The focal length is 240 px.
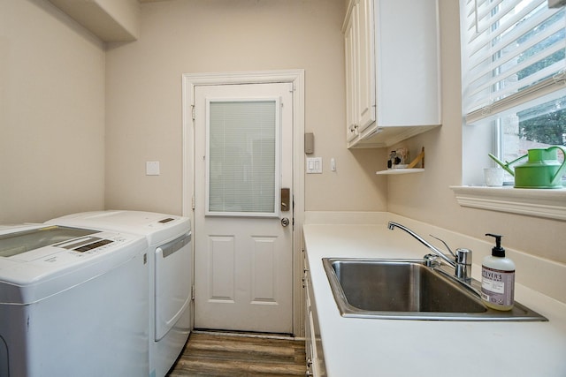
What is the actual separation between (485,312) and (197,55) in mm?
2375

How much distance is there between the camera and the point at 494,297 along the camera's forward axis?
625 mm

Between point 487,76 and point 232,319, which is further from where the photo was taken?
point 232,319

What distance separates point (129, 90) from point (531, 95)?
2549mm

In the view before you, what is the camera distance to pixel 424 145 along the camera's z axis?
134cm

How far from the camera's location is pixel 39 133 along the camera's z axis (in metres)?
1.56

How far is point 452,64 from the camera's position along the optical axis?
108 cm

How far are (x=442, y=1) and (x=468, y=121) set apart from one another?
63 centimetres

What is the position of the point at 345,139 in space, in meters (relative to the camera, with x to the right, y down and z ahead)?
(0.50, -0.39, 1.91)

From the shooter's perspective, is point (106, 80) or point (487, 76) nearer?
point (487, 76)

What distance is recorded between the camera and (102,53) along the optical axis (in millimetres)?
2053

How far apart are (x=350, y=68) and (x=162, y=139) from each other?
1.61 m

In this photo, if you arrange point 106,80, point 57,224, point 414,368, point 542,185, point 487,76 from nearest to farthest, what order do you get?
point 414,368, point 542,185, point 487,76, point 57,224, point 106,80

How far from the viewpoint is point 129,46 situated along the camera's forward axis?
206 cm

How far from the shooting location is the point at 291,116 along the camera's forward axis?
6.33ft

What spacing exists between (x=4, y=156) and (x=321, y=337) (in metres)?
1.98

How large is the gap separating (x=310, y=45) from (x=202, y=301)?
2.29 m

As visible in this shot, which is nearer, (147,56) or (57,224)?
(57,224)

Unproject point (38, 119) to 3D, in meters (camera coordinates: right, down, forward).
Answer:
(-1.60, -0.45, 1.56)

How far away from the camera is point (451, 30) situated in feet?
3.56

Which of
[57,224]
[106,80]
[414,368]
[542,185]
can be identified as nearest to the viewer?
[414,368]

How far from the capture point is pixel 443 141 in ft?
3.83

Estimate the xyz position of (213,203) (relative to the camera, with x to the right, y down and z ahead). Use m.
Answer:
(-0.58, 0.13, 1.97)
